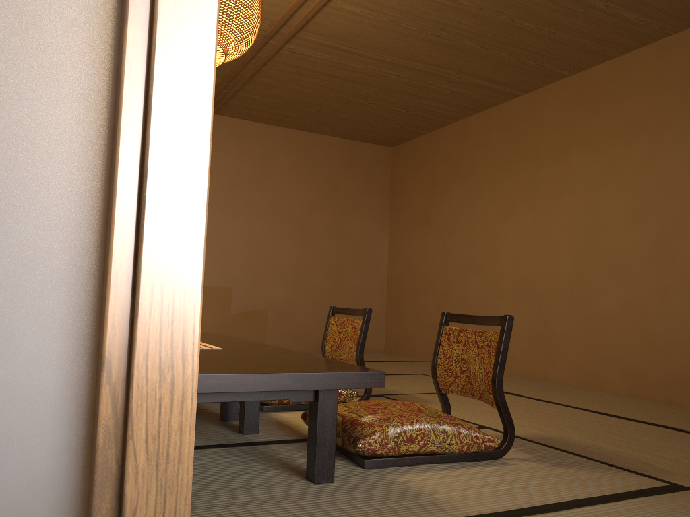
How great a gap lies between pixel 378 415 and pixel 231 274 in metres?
4.37

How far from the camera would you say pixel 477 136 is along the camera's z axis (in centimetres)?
588

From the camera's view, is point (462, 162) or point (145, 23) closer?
point (145, 23)

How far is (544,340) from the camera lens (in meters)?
4.93

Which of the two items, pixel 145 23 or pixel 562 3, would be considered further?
pixel 562 3

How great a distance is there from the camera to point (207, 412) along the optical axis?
2.94 m

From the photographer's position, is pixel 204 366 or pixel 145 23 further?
pixel 204 366

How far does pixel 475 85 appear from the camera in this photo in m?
5.18

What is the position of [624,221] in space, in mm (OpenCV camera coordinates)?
(2026, -353, 4334)

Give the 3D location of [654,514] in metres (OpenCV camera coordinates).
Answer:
(0.88, 0.69, 1.70)

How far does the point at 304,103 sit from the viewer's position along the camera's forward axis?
582cm

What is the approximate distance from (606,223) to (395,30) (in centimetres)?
210

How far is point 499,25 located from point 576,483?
317cm

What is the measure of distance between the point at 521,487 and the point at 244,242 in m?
4.89

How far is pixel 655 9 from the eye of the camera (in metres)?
3.77

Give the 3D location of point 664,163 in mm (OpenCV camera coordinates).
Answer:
(2182, -729, 4085)

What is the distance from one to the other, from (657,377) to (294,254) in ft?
12.7

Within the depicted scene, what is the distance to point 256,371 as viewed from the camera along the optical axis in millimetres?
1705

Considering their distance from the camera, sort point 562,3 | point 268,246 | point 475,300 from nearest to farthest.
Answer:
1. point 562,3
2. point 475,300
3. point 268,246

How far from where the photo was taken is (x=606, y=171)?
450cm

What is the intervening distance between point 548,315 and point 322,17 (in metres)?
2.91

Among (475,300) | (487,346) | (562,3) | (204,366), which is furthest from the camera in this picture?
(475,300)

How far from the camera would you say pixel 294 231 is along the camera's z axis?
6.68m
